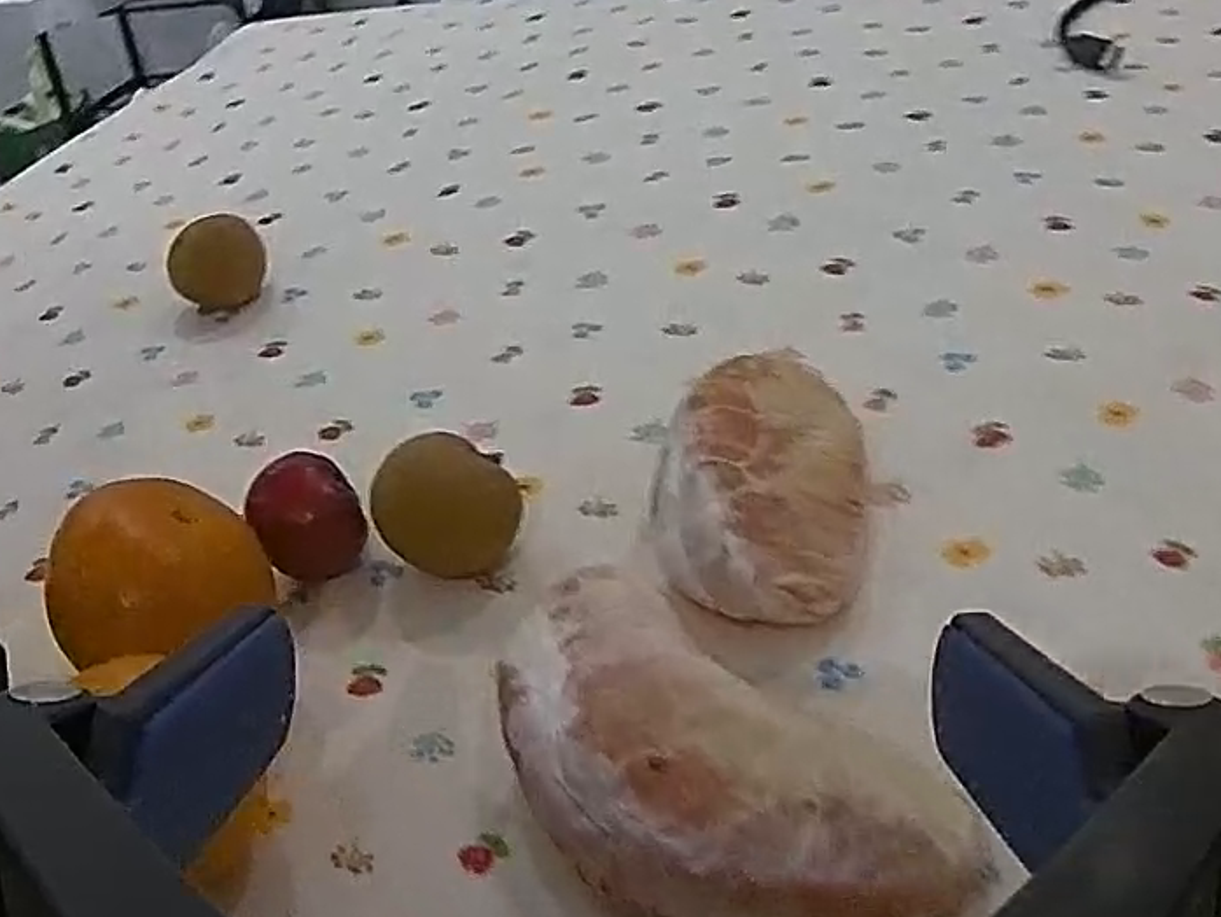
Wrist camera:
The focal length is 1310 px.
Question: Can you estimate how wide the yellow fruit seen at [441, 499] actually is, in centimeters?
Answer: Best guess: 2.8 cm.

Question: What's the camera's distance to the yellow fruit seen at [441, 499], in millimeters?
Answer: About 235 mm.

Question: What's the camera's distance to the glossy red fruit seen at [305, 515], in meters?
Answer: About 0.239 m.

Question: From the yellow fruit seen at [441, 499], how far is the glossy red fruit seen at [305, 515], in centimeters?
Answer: About 2.7 cm, straight-line.

